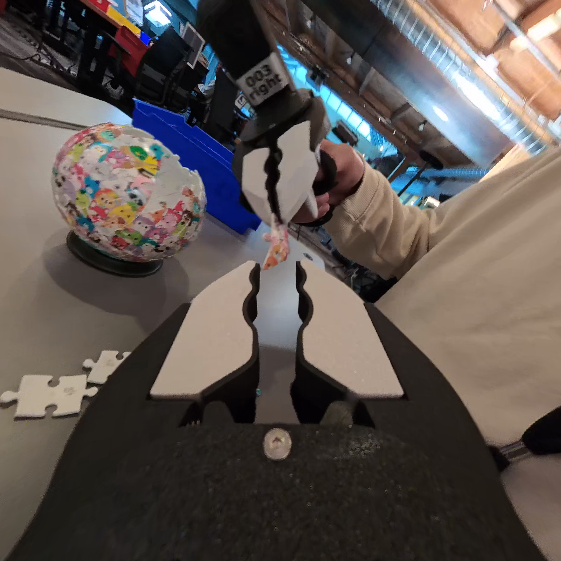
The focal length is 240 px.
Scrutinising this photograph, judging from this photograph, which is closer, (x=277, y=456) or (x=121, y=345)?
(x=277, y=456)

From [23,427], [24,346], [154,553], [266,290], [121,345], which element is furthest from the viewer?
[266,290]

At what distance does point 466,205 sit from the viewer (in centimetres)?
34.3

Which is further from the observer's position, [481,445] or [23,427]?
[23,427]

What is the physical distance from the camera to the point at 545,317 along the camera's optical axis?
18.8 centimetres

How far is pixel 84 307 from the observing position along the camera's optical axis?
19.8cm

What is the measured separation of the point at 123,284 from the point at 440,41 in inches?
164.41

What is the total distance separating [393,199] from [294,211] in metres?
0.250

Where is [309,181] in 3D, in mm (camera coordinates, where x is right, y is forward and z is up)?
(21, 167, 70)

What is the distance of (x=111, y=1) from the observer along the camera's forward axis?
224.6 centimetres

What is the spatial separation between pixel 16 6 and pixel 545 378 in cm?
608.6

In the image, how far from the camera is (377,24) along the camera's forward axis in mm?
3125

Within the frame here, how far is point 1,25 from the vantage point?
255.3 cm

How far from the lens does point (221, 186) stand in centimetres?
46.1

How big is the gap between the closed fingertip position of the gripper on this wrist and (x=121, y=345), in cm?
15.2

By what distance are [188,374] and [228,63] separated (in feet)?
0.779

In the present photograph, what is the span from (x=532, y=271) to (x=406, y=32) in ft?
13.280

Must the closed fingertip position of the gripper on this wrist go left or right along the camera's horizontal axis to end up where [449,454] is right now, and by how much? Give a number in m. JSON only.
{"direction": "right", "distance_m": 0.038}

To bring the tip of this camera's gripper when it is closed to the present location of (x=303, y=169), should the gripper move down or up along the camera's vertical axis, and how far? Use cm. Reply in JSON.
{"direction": "up", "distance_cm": 6.7}

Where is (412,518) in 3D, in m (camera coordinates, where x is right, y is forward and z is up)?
(0.022, 0.040, -0.040)

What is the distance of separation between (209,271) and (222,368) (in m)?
0.292

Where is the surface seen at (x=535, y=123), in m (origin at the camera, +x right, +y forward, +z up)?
(3.112, 2.873, 1.914)

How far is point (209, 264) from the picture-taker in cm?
35.4

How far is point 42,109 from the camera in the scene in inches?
15.78

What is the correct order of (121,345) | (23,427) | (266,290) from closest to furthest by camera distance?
(23,427), (121,345), (266,290)

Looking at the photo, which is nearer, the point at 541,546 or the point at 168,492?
the point at 168,492

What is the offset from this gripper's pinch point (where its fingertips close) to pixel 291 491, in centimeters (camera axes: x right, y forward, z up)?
(0.3, -10.1, -4.8)
